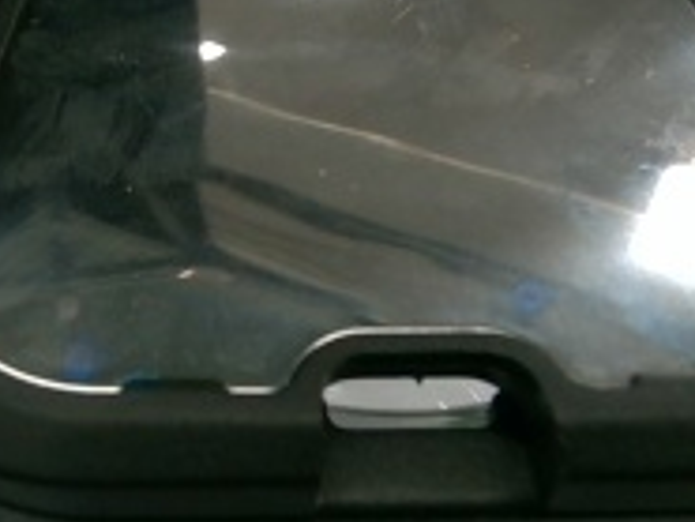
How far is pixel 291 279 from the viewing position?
0.065 m

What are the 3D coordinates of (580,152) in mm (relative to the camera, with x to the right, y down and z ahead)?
(21, -10, 76)

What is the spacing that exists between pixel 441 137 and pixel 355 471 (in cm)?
3.2

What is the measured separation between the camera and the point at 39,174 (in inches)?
2.77

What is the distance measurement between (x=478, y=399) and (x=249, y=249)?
0.021m

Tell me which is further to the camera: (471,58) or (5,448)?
(471,58)

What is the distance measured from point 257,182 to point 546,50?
35mm

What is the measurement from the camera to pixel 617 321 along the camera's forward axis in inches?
2.53

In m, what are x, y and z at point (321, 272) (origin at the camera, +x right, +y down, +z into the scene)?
(-0.002, 0.001, 0.065)

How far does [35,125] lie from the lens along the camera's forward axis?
7.4cm

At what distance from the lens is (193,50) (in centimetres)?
8.2

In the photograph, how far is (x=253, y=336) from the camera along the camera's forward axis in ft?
0.201

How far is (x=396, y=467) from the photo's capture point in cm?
6.2

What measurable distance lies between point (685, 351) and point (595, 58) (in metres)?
0.035

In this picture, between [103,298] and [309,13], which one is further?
[309,13]

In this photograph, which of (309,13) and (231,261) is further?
(309,13)

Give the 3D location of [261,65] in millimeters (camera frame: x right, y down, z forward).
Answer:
(-9, -20, 81)

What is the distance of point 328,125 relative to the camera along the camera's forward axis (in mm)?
76

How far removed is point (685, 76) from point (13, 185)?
0.216 ft

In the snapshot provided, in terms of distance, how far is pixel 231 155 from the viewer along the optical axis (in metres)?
0.073
